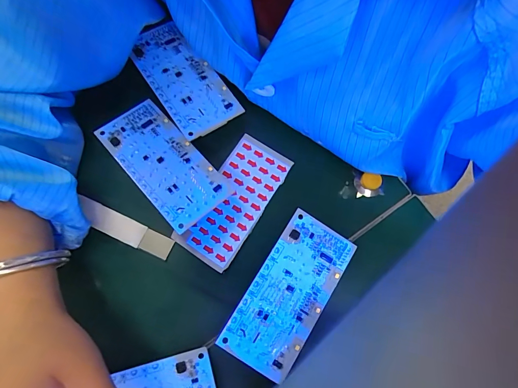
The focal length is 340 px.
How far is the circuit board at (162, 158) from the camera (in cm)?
27.8
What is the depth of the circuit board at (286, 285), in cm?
25.4
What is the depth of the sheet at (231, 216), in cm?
28.7
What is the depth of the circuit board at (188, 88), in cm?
29.5
